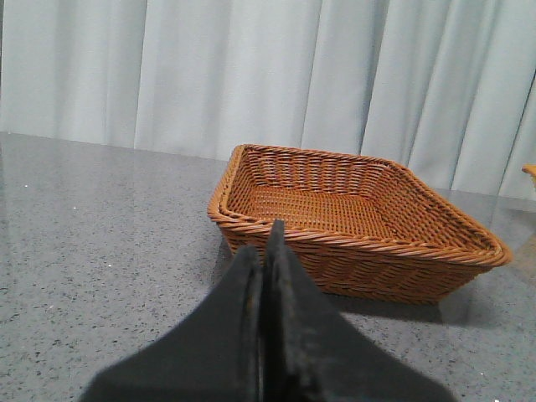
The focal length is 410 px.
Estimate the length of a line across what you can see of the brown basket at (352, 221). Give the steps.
Real size: about 23.9 cm
Edges: (208, 207), (505, 244)
Size in pixels = sqrt((505 - 208)^2 + (244 - 207)^2) = 299 px
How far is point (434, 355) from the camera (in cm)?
28.7
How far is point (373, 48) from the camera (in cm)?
73.9
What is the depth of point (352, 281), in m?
0.33
